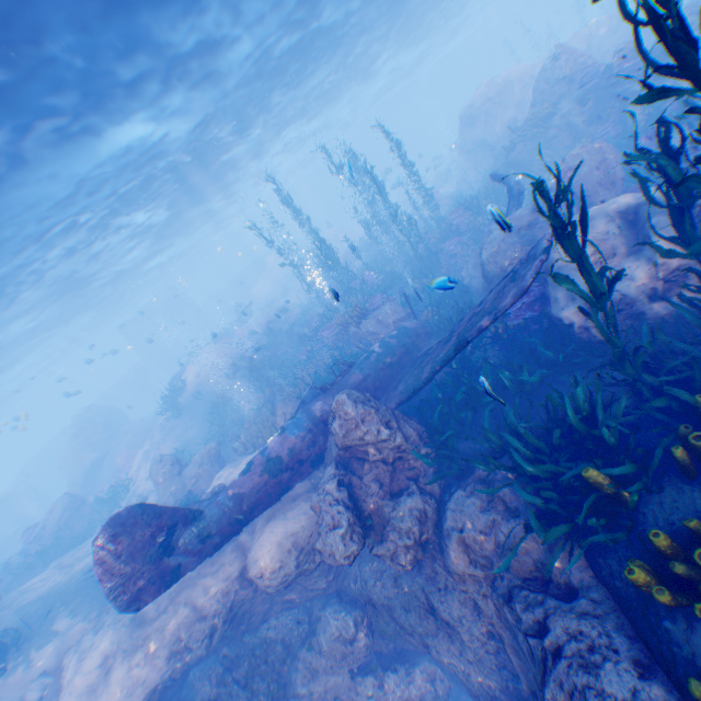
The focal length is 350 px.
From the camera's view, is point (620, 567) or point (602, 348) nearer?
point (620, 567)

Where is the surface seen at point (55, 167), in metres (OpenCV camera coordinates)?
(-10.93, -6.79, 12.98)

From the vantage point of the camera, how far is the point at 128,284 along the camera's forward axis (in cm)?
3819

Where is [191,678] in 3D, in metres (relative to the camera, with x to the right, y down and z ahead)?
(-4.26, 8.76, 9.36)

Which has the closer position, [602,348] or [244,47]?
[602,348]

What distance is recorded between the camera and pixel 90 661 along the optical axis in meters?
8.79

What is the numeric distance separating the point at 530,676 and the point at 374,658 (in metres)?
5.43

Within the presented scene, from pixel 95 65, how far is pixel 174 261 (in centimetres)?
3853

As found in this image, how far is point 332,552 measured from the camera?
6.42 meters

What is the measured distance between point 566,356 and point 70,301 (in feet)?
115

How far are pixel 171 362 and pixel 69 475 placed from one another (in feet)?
64.1

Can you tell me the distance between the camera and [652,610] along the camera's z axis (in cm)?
368

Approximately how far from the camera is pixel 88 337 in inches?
1939

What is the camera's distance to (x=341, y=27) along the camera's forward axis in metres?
20.1

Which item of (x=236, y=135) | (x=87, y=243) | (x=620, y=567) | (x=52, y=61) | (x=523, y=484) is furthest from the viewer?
(x=236, y=135)

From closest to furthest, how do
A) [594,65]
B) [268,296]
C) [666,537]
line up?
[666,537] < [594,65] < [268,296]

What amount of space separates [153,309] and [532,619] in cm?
5231

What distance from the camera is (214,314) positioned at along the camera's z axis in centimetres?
4759

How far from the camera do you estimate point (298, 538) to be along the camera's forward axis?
7.79 meters

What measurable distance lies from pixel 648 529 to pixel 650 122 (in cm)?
1565

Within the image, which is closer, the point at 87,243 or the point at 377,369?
the point at 377,369

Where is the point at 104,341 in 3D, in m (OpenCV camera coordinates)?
(-45.25, -1.71, 64.50)

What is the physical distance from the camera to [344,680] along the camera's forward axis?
8.45 m
